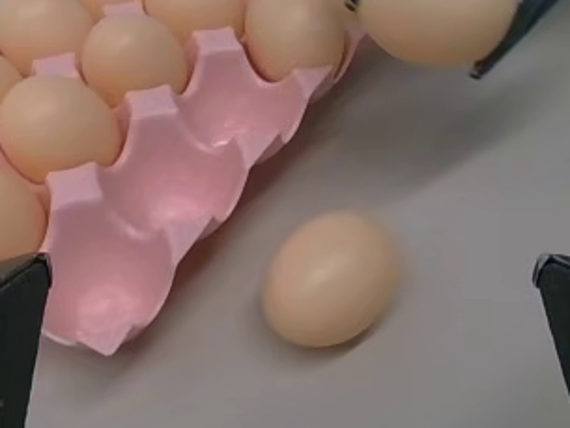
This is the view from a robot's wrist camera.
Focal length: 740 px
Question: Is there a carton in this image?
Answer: Yes

